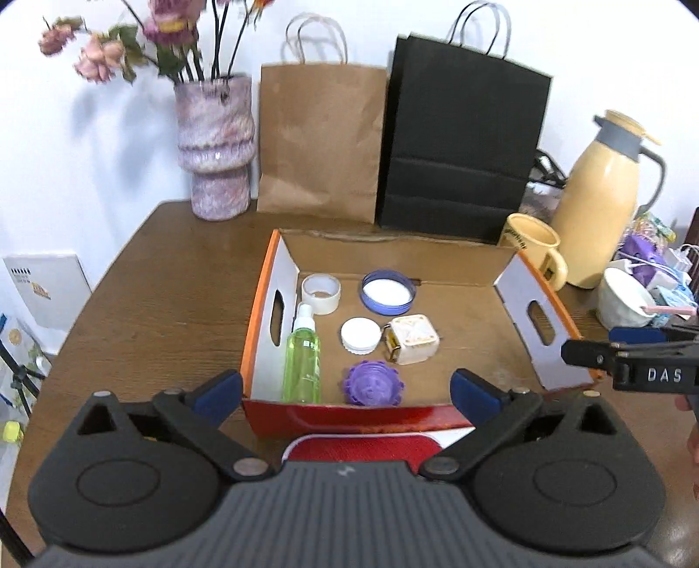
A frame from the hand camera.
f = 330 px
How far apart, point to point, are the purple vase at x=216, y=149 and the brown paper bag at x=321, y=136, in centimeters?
16.6 centimeters
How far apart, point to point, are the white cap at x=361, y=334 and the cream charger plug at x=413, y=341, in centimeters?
5.6 centimeters
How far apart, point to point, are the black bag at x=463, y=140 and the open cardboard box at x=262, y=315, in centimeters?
39.7 centimeters
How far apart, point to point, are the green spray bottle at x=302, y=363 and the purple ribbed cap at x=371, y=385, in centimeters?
6.4 centimeters
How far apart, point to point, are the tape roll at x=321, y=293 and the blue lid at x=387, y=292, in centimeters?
8.1 centimeters
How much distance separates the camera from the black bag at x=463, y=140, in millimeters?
446 millimeters
